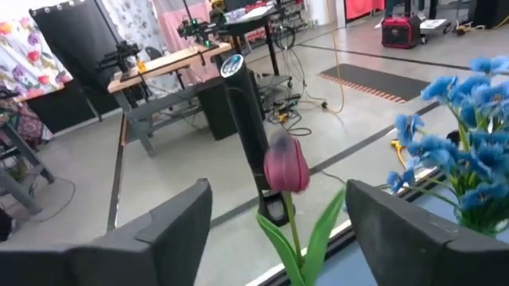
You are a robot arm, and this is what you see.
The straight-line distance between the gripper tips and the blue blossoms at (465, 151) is 0.221 m.
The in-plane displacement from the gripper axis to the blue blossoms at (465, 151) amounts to 0.182 m right and 0.030 m down.
